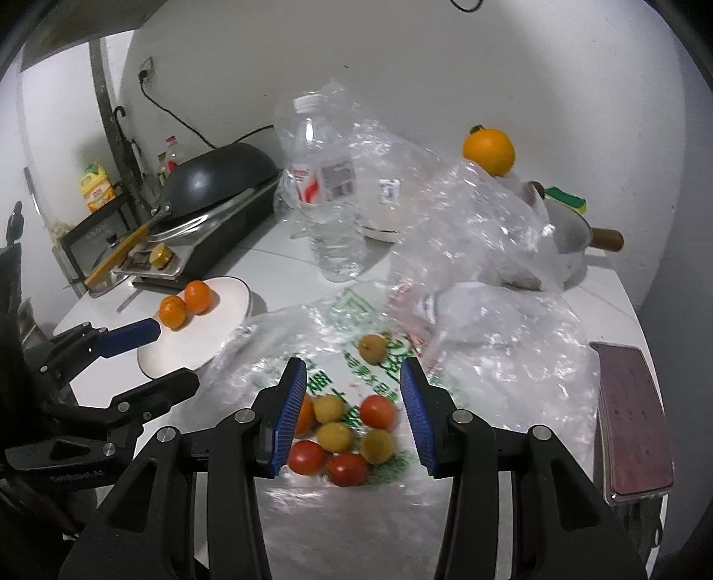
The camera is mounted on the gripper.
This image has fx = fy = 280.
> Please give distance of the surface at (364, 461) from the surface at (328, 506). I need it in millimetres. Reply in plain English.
The Euclidean distance from the surface at (364, 461) to the surface at (328, 506) measures 45 millimetres.
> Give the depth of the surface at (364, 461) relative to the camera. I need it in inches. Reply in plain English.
The surface at (364, 461) appears at a camera distance of 6.3 inches.
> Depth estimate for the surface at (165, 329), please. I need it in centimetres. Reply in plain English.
Seen from the camera, the surface at (165, 329) lies at a depth of 32.0 centimetres.
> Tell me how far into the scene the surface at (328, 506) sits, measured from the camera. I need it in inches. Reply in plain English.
The surface at (328, 506) has a depth from the camera of 5.8 inches.
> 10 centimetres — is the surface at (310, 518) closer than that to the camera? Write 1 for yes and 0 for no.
0
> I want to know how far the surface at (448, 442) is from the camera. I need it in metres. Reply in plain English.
Looking through the camera, the surface at (448, 442) is about 0.067 metres away.
